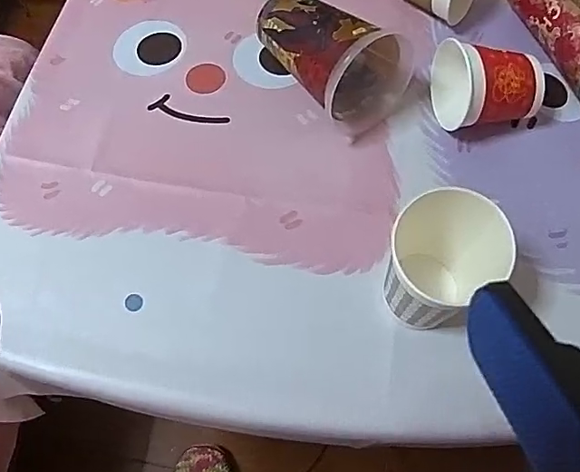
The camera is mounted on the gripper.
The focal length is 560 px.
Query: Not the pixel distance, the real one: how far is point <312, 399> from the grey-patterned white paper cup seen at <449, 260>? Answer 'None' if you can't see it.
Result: 0.142 metres
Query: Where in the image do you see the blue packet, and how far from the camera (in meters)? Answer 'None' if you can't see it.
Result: None
